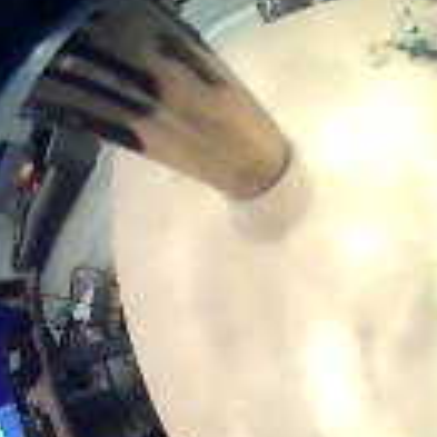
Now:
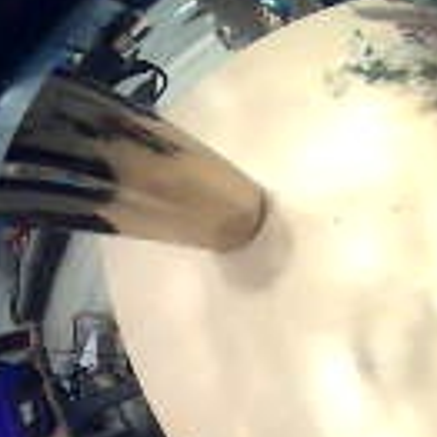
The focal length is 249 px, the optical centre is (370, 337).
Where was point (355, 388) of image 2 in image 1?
[353, 358]
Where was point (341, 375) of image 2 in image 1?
[341, 343]
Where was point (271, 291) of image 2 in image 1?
[280, 250]
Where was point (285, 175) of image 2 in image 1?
[312, 137]
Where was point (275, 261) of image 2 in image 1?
[288, 218]
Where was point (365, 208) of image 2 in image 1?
[388, 178]
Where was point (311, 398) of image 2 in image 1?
[306, 364]
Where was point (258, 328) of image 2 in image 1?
[261, 285]
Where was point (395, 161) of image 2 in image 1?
[423, 138]
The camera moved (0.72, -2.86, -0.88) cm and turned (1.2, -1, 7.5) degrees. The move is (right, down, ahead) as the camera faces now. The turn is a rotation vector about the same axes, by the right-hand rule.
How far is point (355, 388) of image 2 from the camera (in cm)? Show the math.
In image 1: (353, 358)
Lens distortion: small
With the camera's turn undone = (353, 358) rotated by (-1.2, 1, -7.5) degrees = (361, 365)
Parallax in y = 365 - 388 = -23 px
Pixels from centre = 365 - 337 = 28 px
Depth = (focal length * move down - pixels from centre * move ahead) / parallax = (249 * (-2.86) - 28 * (-0.88)) / (-23) = (-712.14 - (-24.64)) / (-23) = -687.5 / (-23) = 29.9 cm
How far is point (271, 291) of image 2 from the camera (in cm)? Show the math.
In image 1: (280, 250)
Lens distortion: too large to triangulate
Depth by eye ~ 28.4 cm
